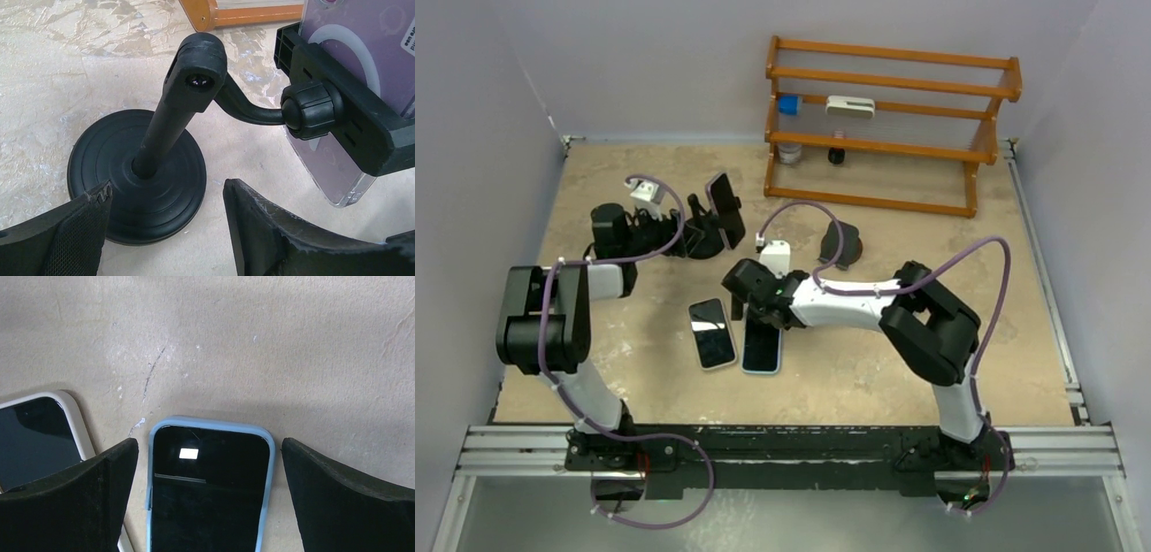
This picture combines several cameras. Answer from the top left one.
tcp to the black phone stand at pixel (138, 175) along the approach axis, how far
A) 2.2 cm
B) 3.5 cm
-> B
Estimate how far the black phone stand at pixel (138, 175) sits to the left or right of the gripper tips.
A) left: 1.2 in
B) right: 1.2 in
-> A
